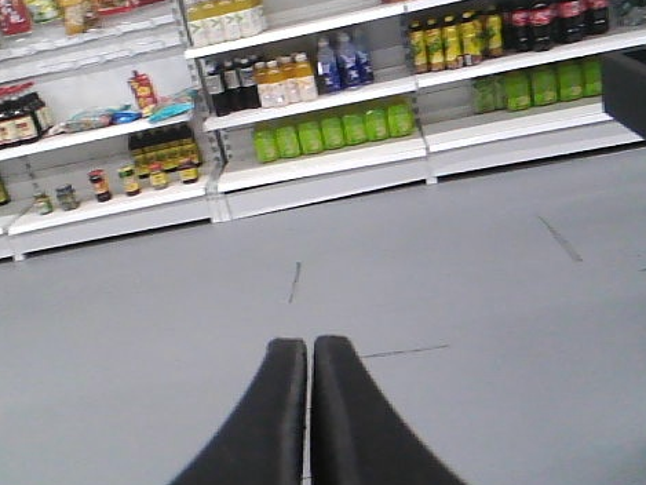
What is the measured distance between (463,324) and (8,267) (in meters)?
2.019

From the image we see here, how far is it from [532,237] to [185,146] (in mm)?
1581

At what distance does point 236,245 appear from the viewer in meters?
2.628

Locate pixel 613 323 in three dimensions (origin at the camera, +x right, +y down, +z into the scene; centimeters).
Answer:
(71.2, 19.8, 171.9)

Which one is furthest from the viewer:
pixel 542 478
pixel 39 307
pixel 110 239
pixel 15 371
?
pixel 110 239

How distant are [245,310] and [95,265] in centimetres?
89.9

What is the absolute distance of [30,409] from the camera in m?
1.884

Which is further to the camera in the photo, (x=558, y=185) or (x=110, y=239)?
(x=110, y=239)

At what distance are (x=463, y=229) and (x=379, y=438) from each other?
233.2 centimetres

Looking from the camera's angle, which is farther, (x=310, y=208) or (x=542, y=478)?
(x=310, y=208)

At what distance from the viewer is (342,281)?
2192 mm

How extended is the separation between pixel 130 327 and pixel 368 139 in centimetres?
132.8

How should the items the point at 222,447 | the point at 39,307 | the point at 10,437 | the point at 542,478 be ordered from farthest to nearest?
the point at 39,307, the point at 10,437, the point at 542,478, the point at 222,447

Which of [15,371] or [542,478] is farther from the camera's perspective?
[15,371]

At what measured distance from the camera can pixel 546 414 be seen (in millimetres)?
1480

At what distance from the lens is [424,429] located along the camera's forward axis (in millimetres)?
1509

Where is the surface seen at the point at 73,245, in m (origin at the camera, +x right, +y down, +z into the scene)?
(-1.089, 0.016, 2.965)

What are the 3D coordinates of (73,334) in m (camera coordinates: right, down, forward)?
(-0.816, 0.300, 2.235)

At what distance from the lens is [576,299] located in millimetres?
1845

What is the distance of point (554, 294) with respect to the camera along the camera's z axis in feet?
6.208

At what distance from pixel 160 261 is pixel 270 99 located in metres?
0.787

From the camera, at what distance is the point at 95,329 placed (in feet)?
7.329

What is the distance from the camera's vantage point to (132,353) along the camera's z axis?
2050 mm
